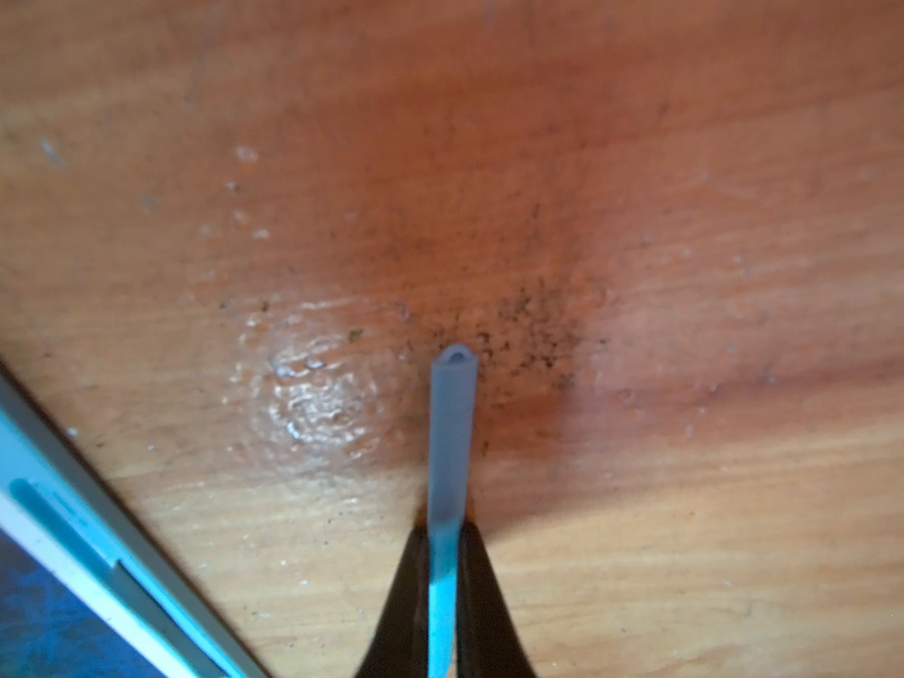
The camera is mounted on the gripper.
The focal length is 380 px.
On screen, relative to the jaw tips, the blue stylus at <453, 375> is higher.
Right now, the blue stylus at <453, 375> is 5.0 centimeters from the gripper tips.
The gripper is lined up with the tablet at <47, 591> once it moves 10.4 centimeters left and 1.3 centimeters down.
